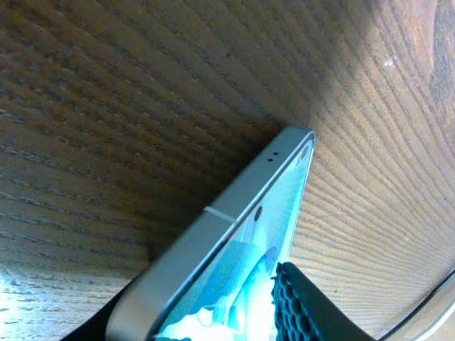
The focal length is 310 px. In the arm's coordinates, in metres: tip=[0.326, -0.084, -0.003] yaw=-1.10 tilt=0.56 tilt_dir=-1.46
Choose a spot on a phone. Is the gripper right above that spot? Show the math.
Phone: at (199, 297)
Spot straight below the gripper: (214, 280)
Offset right in the picture: about -0.013 m
Offset up in the picture: about 0.026 m (as if seen from straight overhead; perspective puts the point's pixel below the landing spot)
Picture right, in the arm's axes = (cos(yaw), sin(yaw)) = (cos(-1.10), sin(-1.10)) = (0.454, -0.891)
Picture up, in the arm's axes = (-sin(yaw), cos(yaw)) = (0.891, 0.454)
Move = offset right * picture right + offset up * picture up = -0.013 * (0.454, -0.891) + 0.026 * (0.891, 0.454) = (0.017, 0.023) m
New position = tip + move = (0.326, -0.084) + (0.017, 0.023) = (0.343, -0.061) m
Distance to move = sqrt(0.017^2 + 0.023^2) = 0.029 m
Lined up (within 0.02 m)? 0.029 >= 0.02, so no
